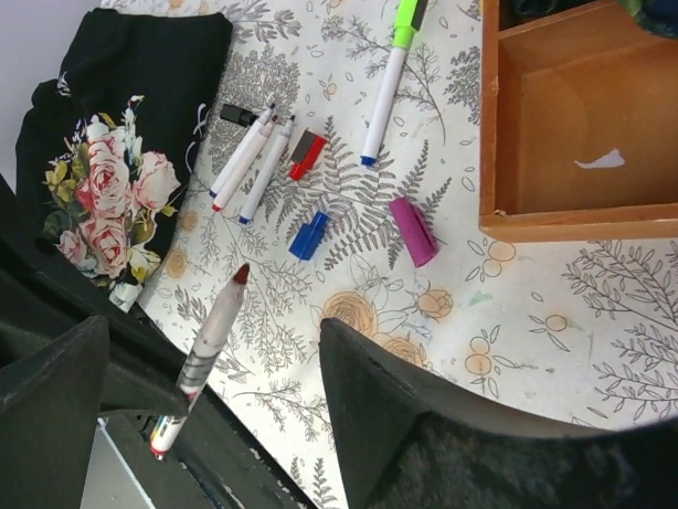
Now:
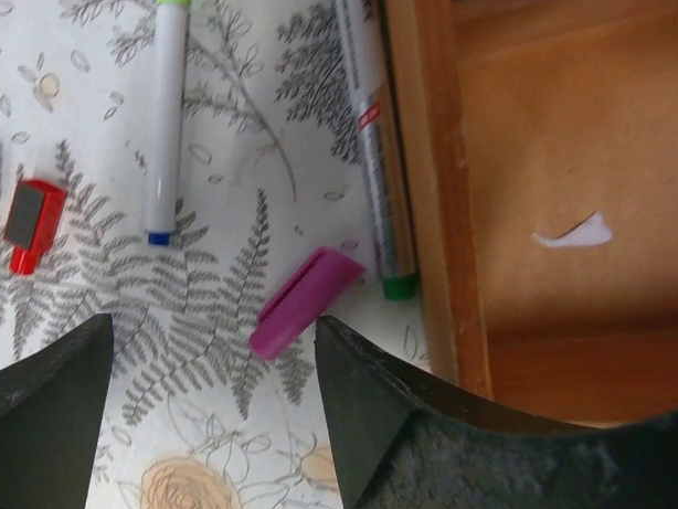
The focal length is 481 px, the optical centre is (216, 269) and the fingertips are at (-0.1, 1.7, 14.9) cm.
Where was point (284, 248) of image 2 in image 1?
[432, 171]
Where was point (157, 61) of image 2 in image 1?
[385, 76]
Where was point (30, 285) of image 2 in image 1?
[295, 189]
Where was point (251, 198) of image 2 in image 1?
[420, 144]
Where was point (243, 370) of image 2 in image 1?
[396, 239]
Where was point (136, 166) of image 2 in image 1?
[364, 127]
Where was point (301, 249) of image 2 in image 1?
[442, 171]
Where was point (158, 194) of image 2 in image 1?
[371, 141]
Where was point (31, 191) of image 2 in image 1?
[307, 137]
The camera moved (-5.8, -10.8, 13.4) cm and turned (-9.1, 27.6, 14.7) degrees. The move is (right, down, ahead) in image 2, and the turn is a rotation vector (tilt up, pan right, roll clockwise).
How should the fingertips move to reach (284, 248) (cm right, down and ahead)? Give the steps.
Same point in image 1: (432, 171)
Lens distortion: small
With the camera's turn undone = (432, 171) rotated by (9.1, -27.6, -14.7) degrees = (153, 77)
Shift in y = 77 - 248 = -171 px
Pixels from centre = 77 - 269 = -192 px
Depth = (focal length * move down - pixels from centre * move ahead) / shift = (481 * (-10.8) - (-192) * 13.4) / (-171) = (-5194.8 - (-2572.8)) / (-171) = -2622 / (-171) = 15.3 cm
Right of the camera = (x - centre x) * depth / focal length = (284 - 216) * 15.3 / 481 = 2.2 cm
Down from the camera = (y - centre y) * depth / focal length = (248 - 269) * 15.3 / 481 = -0.7 cm
From the fingertips = (right, down, depth) - fingertips = (2.2, -0.7, 15.3) - (-0.1, 1.7, 14.9) = (2.3, -2.4, 0.4) cm
Is that point where the fingertips would close? no
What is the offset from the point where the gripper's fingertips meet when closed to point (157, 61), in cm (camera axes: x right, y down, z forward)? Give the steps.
Same point in image 1: (385, 76)
Lens distortion: small
With the camera's turn undone = (385, 76) rotated by (9.1, -27.6, -14.7) degrees = (84, -23)
Shift in y = -23 - 61 = -84 px
Pixels from centre = -23 - 269 = -292 px
Depth = (focal length * move down - pixels from centre * move ahead) / shift = (481 * (-10.8) - (-292) * 13.4) / (-84) = (-5194.8 - (-3912.8)) / (-84) = -1282 / (-84) = 15.3 cm
Right of the camera = (x - centre x) * depth / focal length = (157 - 216) * 15.3 / 481 = -1.9 cm
Down from the camera = (y - centre y) * depth / focal length = (61 - 269) * 15.3 / 481 = -6.6 cm
From the fingertips = (right, down, depth) - fingertips = (-1.9, -6.6, 15.3) - (-0.1, 1.7, 14.9) = (-1.8, -8.3, 0.4) cm
Is that point where the fingertips would close? no
